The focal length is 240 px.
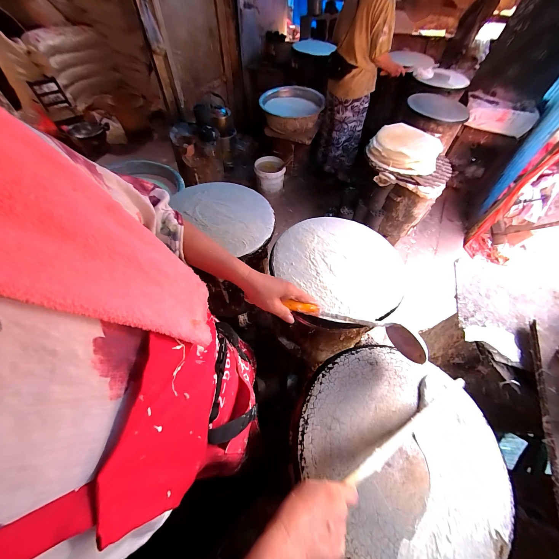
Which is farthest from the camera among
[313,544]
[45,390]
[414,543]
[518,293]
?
[518,293]

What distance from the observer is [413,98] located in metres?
1.779

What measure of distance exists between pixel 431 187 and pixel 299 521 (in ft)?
5.272

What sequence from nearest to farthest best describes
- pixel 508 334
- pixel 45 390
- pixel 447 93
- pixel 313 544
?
1. pixel 45 390
2. pixel 313 544
3. pixel 508 334
4. pixel 447 93

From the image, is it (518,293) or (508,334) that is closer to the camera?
(508,334)

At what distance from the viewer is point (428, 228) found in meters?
2.115

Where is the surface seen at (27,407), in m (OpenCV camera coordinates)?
(-0.140, 0.071, 0.131)

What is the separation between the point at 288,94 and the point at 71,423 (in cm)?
273.8

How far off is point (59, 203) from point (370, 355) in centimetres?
55.6

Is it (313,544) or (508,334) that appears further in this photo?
(508,334)

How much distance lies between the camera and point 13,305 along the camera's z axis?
0.450 feet

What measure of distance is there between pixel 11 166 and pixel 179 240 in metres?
0.234

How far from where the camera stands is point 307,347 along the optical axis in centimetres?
79.6

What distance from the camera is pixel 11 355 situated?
0.131m

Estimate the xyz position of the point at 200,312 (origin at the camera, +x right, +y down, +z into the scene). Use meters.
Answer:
(-0.091, 0.038, 0.274)

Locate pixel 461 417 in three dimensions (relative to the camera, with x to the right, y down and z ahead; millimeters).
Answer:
(361, 274, 466)

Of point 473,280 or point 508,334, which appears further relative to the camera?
point 473,280

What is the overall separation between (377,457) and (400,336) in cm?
21.8

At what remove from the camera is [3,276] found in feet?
0.424

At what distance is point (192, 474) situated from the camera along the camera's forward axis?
0.260 metres

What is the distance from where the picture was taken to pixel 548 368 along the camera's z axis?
52.3 centimetres

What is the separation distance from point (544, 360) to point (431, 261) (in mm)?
1616

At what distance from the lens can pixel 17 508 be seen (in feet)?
0.422
